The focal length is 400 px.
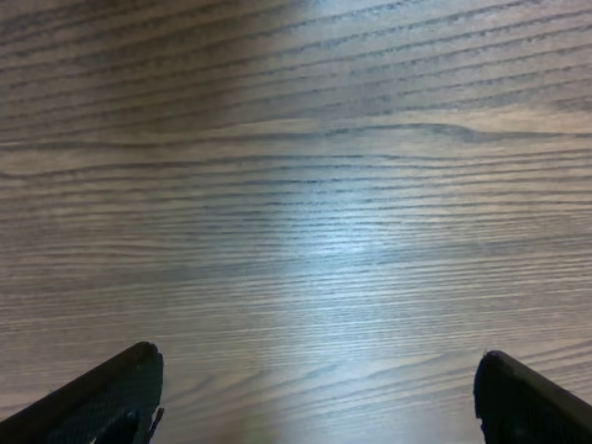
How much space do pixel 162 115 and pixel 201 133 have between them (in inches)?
0.65

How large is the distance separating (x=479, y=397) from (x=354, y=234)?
0.373 feet

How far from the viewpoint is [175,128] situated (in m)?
0.17

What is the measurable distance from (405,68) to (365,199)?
6.0 centimetres

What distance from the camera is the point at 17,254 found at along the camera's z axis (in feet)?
0.66

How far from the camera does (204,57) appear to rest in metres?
0.15

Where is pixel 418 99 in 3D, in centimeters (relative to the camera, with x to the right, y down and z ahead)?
(5.0, -5.0, 16.1)

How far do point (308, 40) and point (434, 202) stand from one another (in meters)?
0.09

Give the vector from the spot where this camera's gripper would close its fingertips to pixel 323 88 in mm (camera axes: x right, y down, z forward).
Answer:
(6, -87, 63)

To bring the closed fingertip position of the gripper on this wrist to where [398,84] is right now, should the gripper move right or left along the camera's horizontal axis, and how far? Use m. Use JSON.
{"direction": "right", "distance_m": 0.036}

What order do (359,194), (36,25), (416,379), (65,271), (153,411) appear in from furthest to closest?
1. (416,379)
2. (65,271)
3. (359,194)
4. (36,25)
5. (153,411)

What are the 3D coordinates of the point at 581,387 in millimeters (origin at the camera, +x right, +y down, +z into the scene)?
(213, 124, 282)

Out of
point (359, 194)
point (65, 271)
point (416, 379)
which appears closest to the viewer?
point (359, 194)

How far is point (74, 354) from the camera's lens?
245mm

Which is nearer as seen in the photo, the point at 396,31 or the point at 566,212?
the point at 396,31

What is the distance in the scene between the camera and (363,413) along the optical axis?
0.29m

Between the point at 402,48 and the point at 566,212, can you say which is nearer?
the point at 402,48

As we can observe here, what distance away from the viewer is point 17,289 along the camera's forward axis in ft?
0.70

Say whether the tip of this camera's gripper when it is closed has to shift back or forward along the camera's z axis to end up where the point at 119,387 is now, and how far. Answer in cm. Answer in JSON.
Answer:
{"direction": "back", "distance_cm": 1.8}

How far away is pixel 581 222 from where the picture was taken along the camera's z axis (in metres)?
0.20

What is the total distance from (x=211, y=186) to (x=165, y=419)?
7.69 inches

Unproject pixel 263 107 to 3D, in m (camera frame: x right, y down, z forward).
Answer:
(-0.013, -0.046, 0.162)

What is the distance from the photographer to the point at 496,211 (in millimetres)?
192

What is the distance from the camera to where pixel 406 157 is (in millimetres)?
175

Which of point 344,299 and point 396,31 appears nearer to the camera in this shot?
point 396,31

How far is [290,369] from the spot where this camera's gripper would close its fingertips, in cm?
17.5

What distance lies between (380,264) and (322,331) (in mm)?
59
